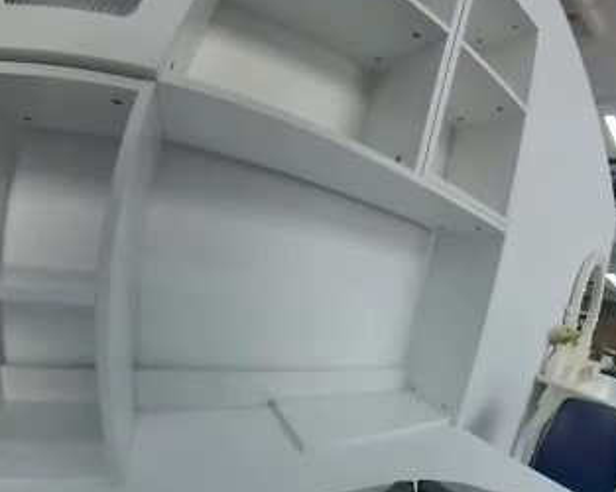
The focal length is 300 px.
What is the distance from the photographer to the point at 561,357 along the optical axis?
3.689 feet

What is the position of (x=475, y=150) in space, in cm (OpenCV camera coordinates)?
(42.6, -28.5, 73.9)

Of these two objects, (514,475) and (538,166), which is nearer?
(514,475)

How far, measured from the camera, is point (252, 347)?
0.650m

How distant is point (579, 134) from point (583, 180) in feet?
0.861

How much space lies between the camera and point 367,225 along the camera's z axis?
748mm

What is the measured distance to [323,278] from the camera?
71.0cm

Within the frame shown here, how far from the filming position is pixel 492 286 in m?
0.598

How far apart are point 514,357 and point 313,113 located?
49.58 inches

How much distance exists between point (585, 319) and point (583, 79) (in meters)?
1.633

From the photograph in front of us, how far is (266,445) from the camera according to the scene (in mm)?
471

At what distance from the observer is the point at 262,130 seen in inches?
18.41

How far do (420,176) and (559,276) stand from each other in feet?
4.322

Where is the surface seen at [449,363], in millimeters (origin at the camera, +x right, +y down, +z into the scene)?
(350, 291, 652)

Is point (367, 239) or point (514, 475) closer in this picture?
point (514, 475)

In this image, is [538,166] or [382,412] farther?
[538,166]

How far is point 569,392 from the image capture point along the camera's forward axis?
97.6cm

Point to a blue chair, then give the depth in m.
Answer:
(595,457), 0.518 m
